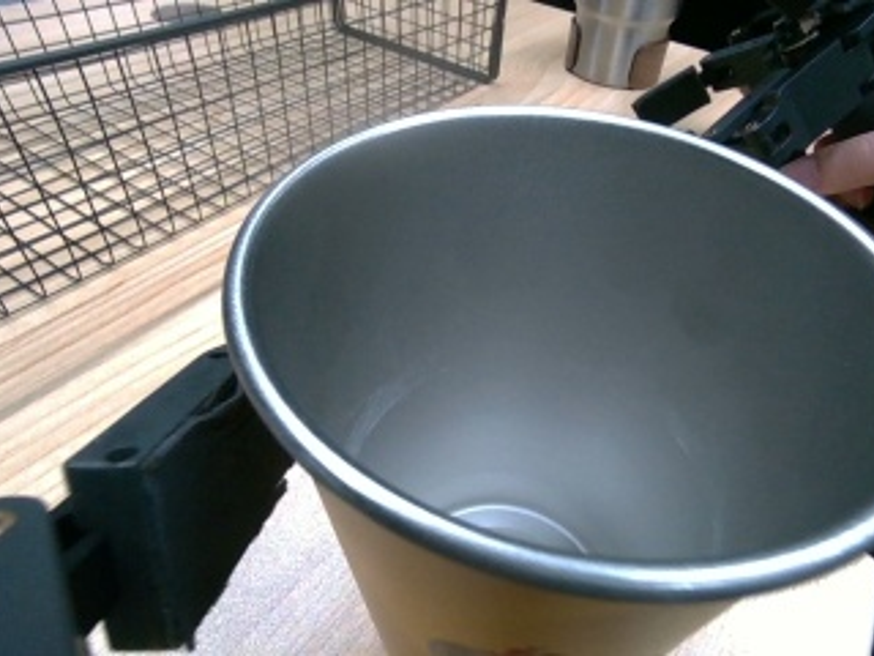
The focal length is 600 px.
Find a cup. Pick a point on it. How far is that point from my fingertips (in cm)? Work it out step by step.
Where the fingertips would meet: pixel (534, 367), depth ≈ 11.4 cm
Cup: pixel (618, 42), depth ≈ 39.2 cm
Forward = object depth - fingertip depth = 39.2 - 11.4 = 27.8 cm
Right of the fingertips ≈ 8.0 cm
Down from the fingertips ≈ -19.7 cm
Straight-line distance = √(forward² + right² + down²) = √(27.8² + 8.0² + (-19.7)²) = 35.0 cm
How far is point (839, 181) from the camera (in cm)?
26.0
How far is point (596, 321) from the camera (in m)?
0.114
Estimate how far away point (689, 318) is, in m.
0.101
